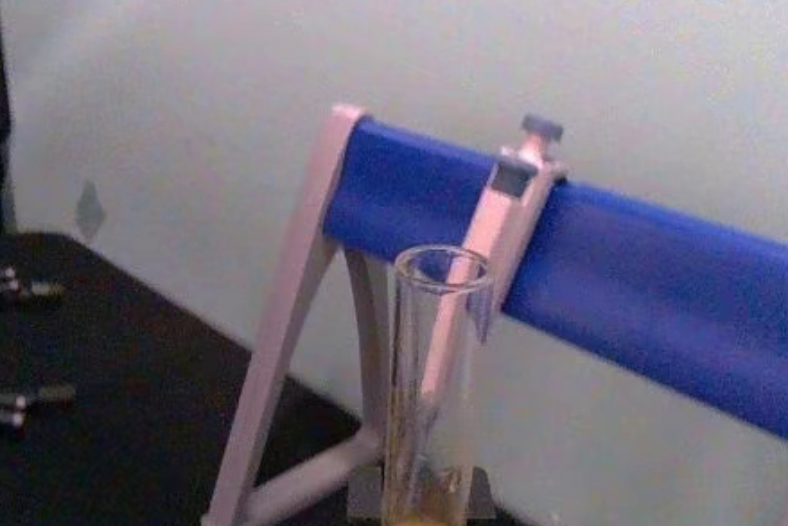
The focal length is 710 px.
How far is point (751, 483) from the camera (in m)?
0.398
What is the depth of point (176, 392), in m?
0.592
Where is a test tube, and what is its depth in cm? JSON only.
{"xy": [415, 487], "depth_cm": 12.8}
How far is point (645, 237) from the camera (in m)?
0.293
